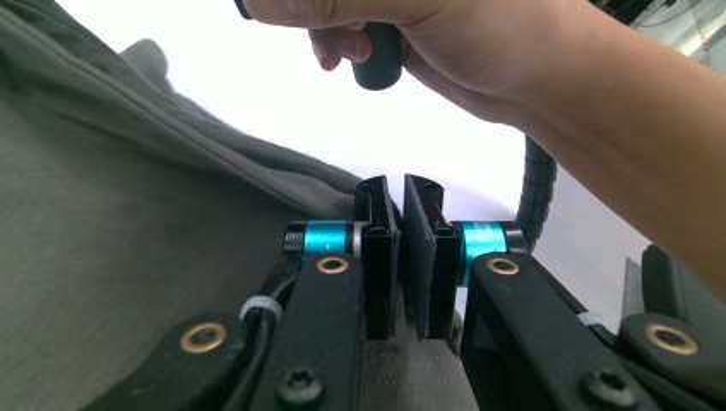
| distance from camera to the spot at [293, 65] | 26.2 centimetres. |
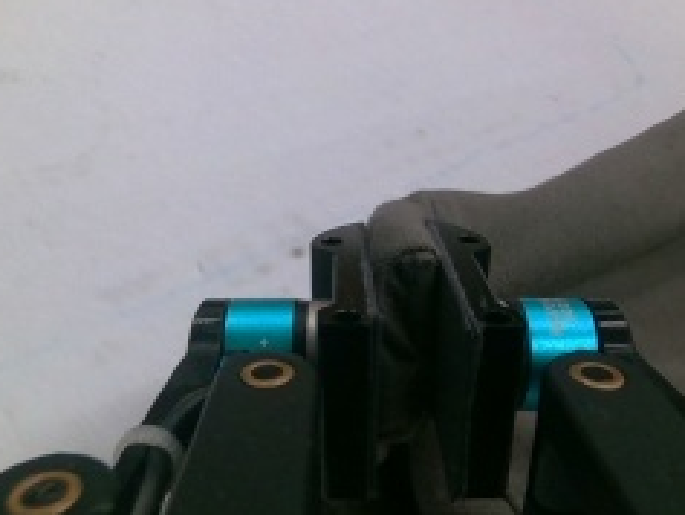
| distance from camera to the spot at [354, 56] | 27.4 centimetres. |
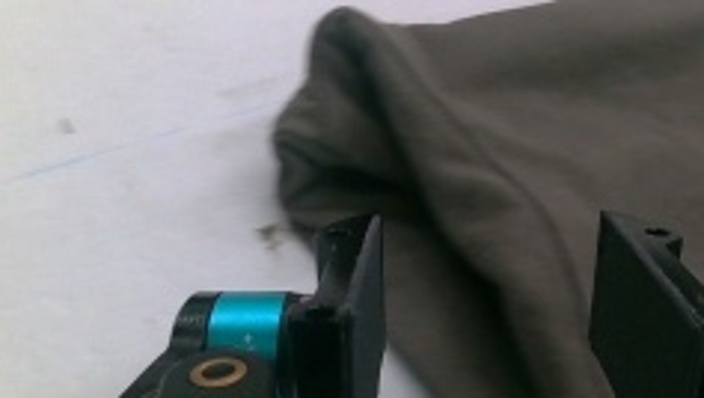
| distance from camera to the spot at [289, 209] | 14.9 centimetres. |
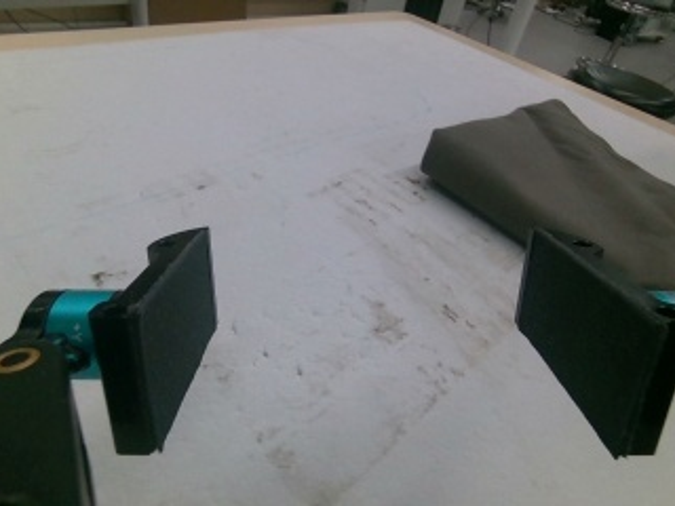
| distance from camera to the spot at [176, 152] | 25.7 centimetres. |
